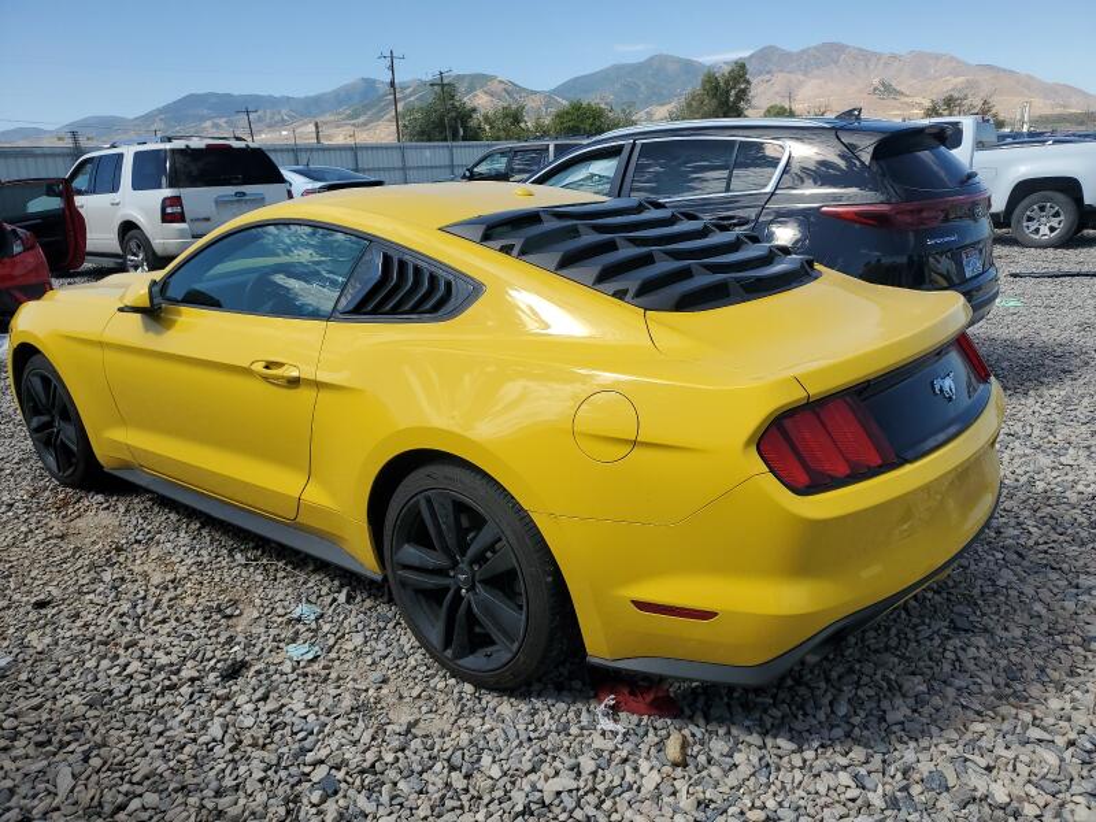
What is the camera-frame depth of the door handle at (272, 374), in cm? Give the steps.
Edges: (249, 367), (301, 379)
Real size across the line of sight ≈ 17.5 cm
Apparent size = √((301 - 249)² + (379 - 367)²) = 53 px
Focal length ≈ 820 px
Depth = focal length × real size / apparent size = 820 × 17.5 / 53 = 270.8 cm
